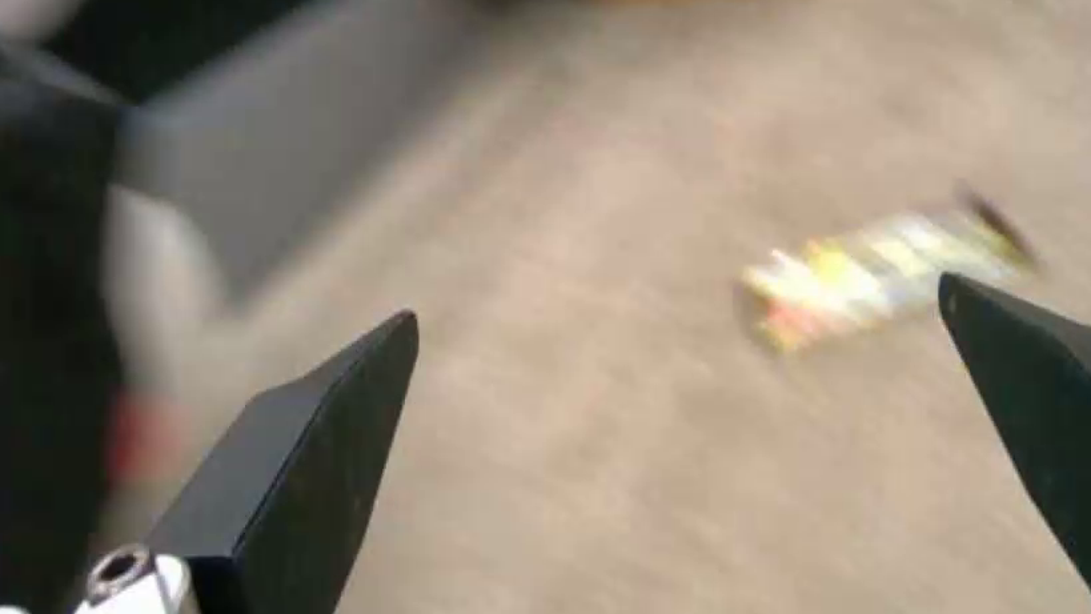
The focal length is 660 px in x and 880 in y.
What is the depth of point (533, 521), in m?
0.445
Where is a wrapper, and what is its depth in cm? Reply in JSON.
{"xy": [881, 272], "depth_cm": 51.2}
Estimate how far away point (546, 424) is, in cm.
50.4
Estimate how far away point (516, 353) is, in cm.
56.9
